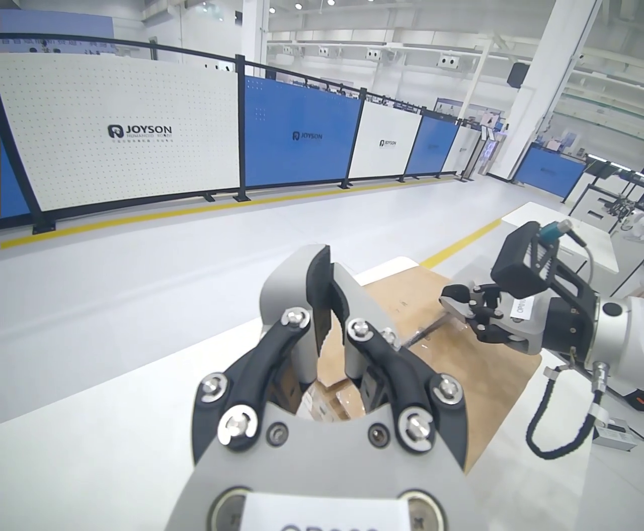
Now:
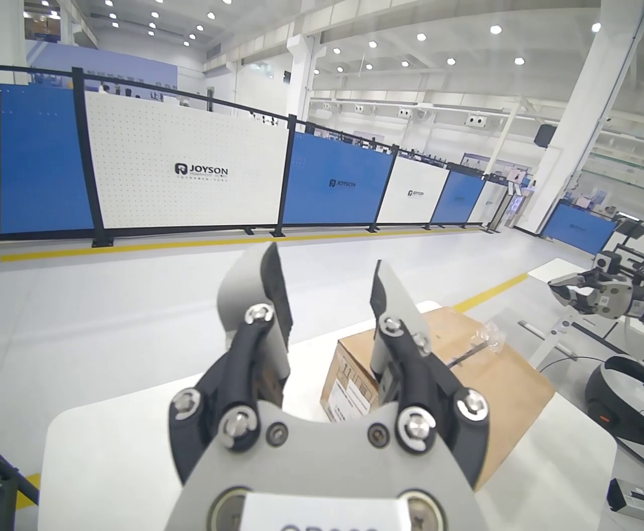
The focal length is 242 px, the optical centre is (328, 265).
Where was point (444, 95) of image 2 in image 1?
[414, 33]
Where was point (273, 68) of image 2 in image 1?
[222, 9]
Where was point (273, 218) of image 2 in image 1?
[235, 181]
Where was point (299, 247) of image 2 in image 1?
[266, 210]
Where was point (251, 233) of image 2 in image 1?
[211, 199]
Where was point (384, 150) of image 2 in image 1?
[354, 96]
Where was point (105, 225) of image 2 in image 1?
[42, 207]
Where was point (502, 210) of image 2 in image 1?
[476, 157]
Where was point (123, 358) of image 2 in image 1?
[82, 351]
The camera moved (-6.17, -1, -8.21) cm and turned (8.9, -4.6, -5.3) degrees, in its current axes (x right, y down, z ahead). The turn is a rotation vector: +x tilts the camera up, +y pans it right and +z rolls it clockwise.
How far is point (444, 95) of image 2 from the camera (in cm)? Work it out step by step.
In image 1: (414, 33)
Lens distortion: too large to triangulate
Estimated depth ≈ 577.1 cm
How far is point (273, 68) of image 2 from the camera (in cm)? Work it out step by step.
In image 1: (222, 9)
Lens distortion: too large to triangulate
Estimated depth ≈ 622.2 cm
